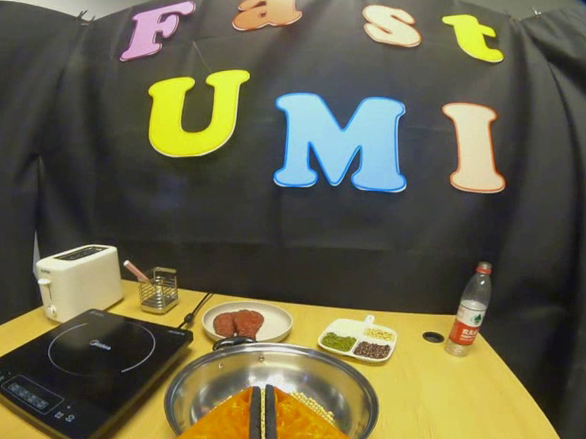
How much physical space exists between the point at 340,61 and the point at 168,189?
0.700 m

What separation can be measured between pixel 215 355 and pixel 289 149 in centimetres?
63.7

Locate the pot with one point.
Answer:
(268, 367)

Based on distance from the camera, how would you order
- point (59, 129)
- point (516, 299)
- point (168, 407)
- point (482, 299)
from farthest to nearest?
point (59, 129)
point (516, 299)
point (482, 299)
point (168, 407)

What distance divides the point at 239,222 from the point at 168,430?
658mm

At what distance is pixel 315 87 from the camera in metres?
0.823

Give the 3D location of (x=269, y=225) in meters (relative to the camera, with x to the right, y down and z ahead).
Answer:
(-0.066, 0.019, 0.859)

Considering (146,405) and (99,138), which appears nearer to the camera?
(146,405)

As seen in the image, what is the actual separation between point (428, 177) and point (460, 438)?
710 millimetres

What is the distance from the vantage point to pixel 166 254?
2.940 feet

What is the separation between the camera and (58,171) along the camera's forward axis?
82.4 centimetres

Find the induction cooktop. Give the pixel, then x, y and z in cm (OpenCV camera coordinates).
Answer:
[87, 368], at (-30.7, 24.4, 32.6)

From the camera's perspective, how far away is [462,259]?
77.3 cm

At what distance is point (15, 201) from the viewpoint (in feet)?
2.457

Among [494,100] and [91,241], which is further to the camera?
[91,241]

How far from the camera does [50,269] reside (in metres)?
0.506

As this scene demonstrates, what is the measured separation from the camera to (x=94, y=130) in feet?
2.734

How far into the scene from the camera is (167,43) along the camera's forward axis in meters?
0.840

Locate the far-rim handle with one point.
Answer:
[231,342]

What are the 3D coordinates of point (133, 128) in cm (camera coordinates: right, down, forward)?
(-49.8, -35.4, 84.6)
